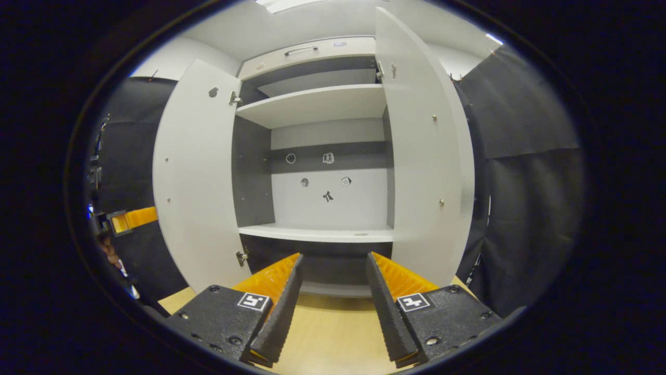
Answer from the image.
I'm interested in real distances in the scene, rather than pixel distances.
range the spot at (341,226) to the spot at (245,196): 16 centimetres
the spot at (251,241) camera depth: 23 centimetres
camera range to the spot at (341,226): 26 centimetres
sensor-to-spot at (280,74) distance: 19 centimetres
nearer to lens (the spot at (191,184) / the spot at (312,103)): The spot at (191,184)
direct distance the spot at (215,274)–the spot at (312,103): 28 centimetres
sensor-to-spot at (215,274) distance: 15 centimetres
